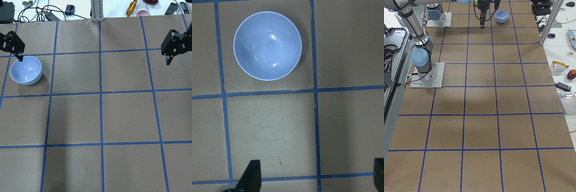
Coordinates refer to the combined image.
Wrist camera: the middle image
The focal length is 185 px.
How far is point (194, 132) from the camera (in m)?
0.50
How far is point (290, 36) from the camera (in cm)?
44.1
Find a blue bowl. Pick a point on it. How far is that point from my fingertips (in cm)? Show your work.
Where the fingertips would meet: pixel (315, 163), depth ≈ 16.0 cm
Blue bowl: pixel (267, 45), depth ≈ 46.4 cm
Ahead = object depth - fingertip depth = 46.4 - 16.0 = 30.4 cm
Right of the fingertips ≈ -9.7 cm
Down from the fingertips ≈ -18.5 cm
Straight-line distance = √(ahead² + right² + down²) = √(30.4² + (-9.7)² + (-18.5)²) = 36.9 cm
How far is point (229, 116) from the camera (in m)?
0.49
